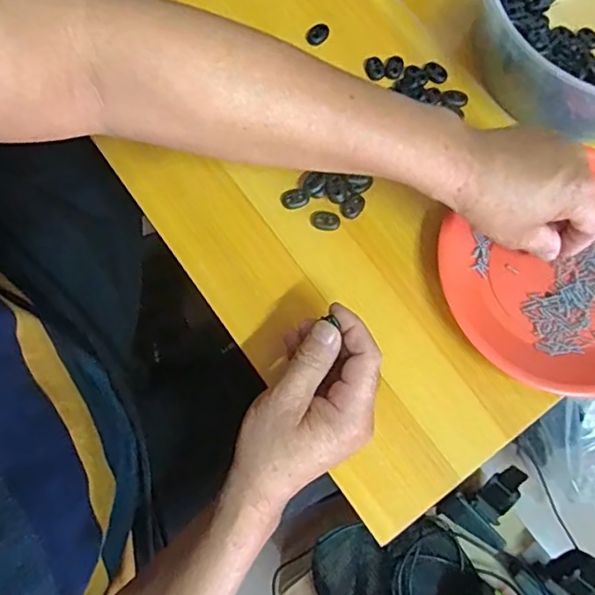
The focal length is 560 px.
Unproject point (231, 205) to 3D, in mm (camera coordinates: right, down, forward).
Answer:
(-53, -74, 451)

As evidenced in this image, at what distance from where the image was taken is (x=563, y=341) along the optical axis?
430mm

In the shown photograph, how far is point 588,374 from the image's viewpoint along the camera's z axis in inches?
16.20

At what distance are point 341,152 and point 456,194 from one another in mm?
81

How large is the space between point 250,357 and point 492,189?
21.2 centimetres

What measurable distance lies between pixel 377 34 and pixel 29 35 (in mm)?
334

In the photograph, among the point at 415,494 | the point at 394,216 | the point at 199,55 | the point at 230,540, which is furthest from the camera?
the point at 394,216

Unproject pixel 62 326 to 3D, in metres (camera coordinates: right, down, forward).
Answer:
(-0.211, 0.025, 0.515)

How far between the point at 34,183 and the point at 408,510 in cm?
45.0

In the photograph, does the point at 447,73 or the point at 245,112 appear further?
the point at 447,73

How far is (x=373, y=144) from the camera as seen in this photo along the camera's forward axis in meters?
0.329

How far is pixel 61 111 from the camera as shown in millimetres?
291

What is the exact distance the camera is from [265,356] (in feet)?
1.418

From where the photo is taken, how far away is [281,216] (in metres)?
0.457

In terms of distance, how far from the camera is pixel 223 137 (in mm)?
327

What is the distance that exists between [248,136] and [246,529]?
241 mm

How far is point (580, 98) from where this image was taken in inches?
16.07

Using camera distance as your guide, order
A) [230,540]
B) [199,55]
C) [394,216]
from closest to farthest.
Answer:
1. [199,55]
2. [230,540]
3. [394,216]

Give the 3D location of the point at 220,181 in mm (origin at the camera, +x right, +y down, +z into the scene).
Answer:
(-61, -93, 450)

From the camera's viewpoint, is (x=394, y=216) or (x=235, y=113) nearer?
(x=235, y=113)

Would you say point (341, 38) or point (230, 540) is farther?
point (341, 38)

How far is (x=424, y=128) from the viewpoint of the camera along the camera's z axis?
33.7 centimetres

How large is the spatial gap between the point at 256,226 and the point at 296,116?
0.147 meters
